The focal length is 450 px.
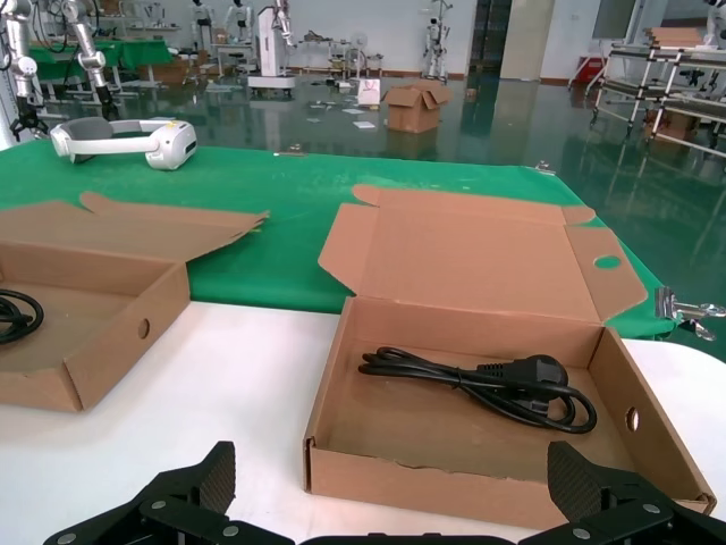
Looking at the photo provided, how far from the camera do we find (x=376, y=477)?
0.895 feet

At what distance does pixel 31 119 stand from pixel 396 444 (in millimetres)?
2518

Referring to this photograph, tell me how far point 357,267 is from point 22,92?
2.363 metres

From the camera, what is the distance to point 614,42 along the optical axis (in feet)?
17.053

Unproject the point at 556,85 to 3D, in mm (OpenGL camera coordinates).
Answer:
(2511, 2474, -5782)

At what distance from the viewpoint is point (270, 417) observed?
1.173 ft

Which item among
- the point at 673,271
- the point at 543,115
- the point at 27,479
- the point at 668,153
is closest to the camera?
the point at 27,479

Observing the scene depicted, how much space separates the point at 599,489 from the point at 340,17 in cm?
668.0

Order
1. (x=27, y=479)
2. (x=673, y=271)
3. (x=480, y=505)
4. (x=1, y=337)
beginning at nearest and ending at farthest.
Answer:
(x=480, y=505), (x=27, y=479), (x=1, y=337), (x=673, y=271)

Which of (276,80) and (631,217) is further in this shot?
(276,80)

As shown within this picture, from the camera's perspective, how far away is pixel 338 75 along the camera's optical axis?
19.935 ft

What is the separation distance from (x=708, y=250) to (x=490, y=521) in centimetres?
282.8

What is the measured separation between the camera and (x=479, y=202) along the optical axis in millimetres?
565

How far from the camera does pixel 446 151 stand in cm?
356.6

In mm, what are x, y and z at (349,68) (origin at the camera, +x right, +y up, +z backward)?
(-205, 2805, -6038)

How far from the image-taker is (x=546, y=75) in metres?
5.630

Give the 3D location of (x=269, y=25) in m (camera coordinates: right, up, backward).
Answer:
(-1.092, 2.843, -5.039)

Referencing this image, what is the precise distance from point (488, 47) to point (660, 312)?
618.5cm

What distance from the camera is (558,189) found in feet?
2.732

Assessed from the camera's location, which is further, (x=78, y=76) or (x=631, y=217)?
(x=78, y=76)

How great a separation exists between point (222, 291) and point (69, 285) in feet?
0.592

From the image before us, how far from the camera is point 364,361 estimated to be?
1.368 ft

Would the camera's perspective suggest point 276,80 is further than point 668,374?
Yes
